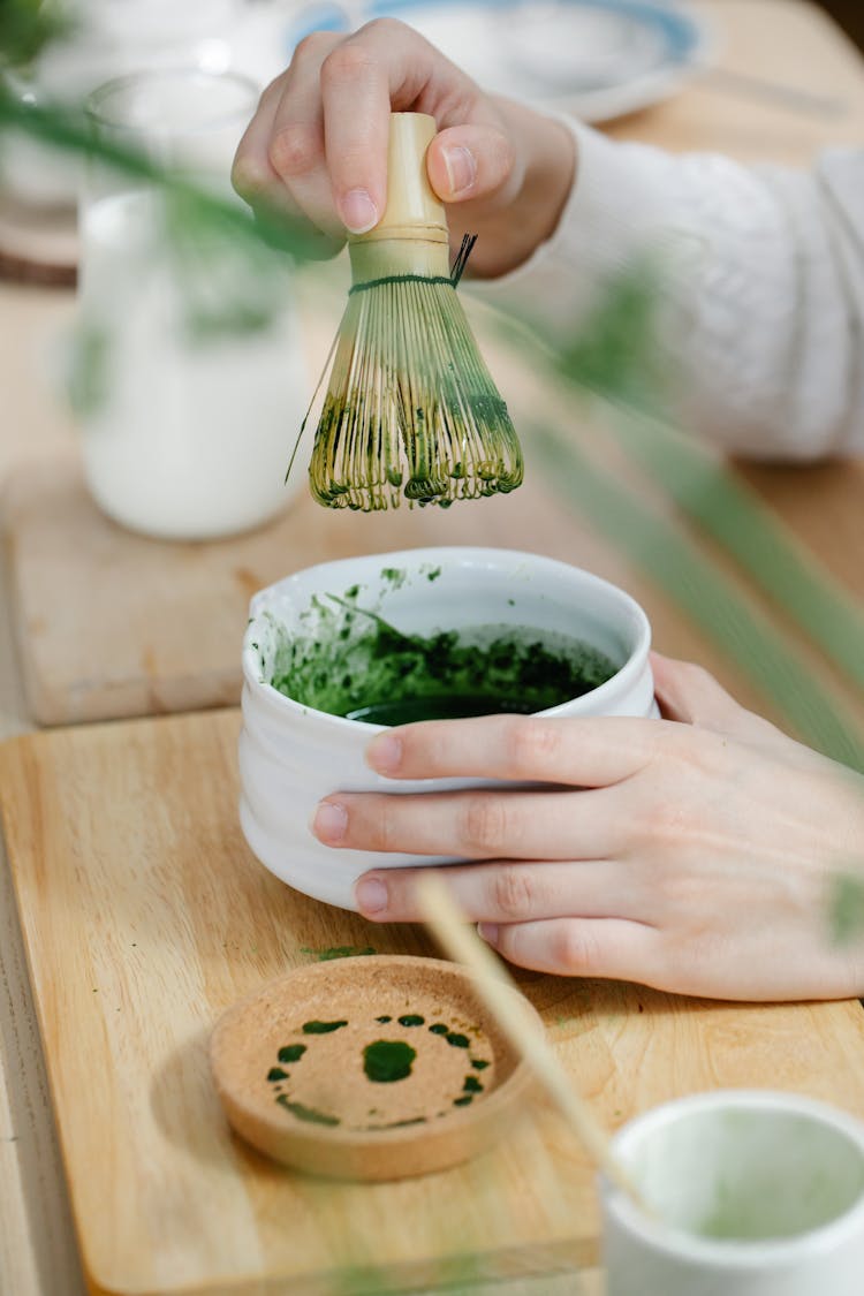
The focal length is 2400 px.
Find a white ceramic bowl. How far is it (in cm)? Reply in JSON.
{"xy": [411, 605], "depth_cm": 80.0}
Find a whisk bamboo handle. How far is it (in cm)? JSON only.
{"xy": [406, 210], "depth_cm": 66.6}
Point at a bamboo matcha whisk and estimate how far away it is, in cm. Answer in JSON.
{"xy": [408, 362], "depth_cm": 62.1}
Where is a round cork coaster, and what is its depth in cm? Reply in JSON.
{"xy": [368, 1068], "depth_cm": 67.0}
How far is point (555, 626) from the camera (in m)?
0.788
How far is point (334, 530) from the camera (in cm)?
100.3
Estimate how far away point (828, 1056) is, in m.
0.693
